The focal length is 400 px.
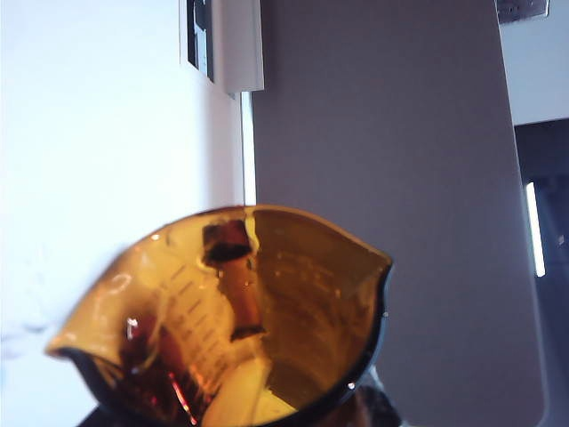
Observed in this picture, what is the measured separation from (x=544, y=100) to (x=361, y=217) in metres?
1.736

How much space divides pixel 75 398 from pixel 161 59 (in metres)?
0.309

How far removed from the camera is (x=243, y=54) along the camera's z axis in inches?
20.95

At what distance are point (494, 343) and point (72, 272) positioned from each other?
1.334 ft

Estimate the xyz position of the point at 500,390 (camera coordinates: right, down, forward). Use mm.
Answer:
(219, 186, 422)

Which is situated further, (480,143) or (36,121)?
(480,143)

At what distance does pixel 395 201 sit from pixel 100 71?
32.9 cm

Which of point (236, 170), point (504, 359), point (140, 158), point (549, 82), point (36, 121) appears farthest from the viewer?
point (549, 82)

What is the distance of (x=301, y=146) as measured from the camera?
524 millimetres

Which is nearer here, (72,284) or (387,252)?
(72,284)

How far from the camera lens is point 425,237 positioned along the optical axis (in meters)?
0.460

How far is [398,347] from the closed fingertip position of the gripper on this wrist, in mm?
401

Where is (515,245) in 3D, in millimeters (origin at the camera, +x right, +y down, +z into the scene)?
(242, 35, 436)

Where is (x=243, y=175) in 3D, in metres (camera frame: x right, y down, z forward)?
(-0.065, -0.051, 0.567)

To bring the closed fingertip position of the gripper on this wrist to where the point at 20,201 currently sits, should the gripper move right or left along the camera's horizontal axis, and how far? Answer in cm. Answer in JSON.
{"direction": "left", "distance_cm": 15.6}

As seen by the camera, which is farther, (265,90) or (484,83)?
(265,90)

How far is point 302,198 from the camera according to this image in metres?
0.515

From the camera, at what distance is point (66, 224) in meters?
0.279

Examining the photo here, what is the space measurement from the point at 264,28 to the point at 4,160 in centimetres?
40.8

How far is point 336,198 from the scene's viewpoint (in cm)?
50.0

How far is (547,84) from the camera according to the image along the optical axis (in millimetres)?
1760

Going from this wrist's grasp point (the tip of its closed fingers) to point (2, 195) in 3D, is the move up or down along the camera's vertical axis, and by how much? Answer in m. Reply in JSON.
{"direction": "up", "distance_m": 0.047}

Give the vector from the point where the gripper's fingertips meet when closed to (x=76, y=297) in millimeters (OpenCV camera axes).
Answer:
(-139, 22, 185)

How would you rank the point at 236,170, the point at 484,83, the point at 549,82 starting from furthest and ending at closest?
the point at 549,82
the point at 236,170
the point at 484,83

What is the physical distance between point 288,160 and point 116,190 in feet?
0.816

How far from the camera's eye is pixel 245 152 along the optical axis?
576 mm

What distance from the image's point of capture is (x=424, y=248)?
0.459 metres
